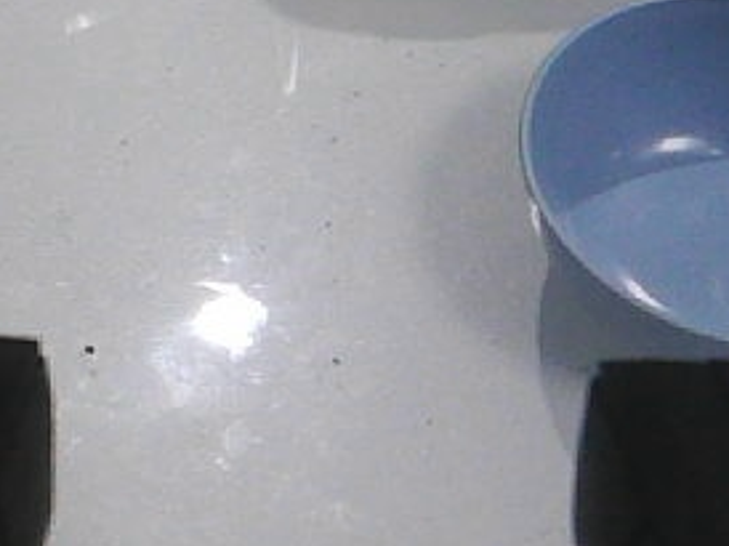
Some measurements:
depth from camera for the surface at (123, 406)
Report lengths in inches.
The camera is 15.9 inches from the surface at (123, 406).

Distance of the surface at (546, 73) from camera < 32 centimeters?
No.

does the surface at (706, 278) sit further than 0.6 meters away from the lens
No.

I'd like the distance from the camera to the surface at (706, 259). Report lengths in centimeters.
Somewhere near 43.4 centimeters.

